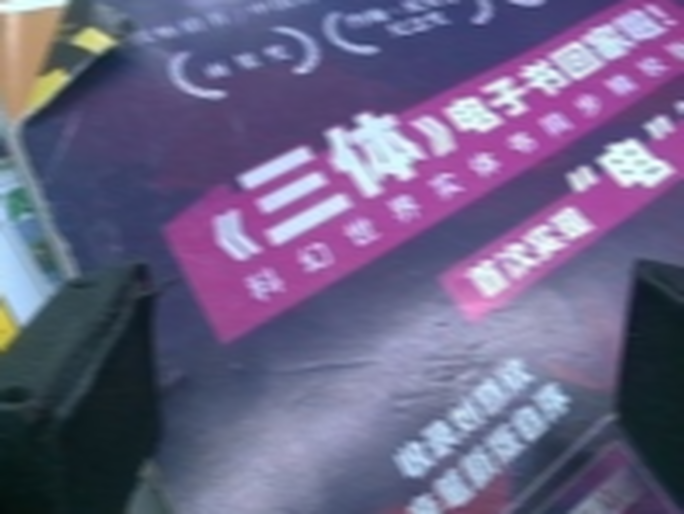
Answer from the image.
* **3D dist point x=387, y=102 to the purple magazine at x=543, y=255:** 0.05 m
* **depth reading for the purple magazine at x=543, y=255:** 0.13 m
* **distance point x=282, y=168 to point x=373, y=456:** 0.06 m
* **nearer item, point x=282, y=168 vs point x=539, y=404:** point x=539, y=404
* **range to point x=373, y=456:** 0.11 m
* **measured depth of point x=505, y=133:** 0.15 m
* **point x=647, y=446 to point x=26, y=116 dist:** 0.12 m
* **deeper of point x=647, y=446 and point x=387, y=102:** point x=387, y=102
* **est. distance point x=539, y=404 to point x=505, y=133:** 0.06 m
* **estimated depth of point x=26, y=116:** 0.14 m
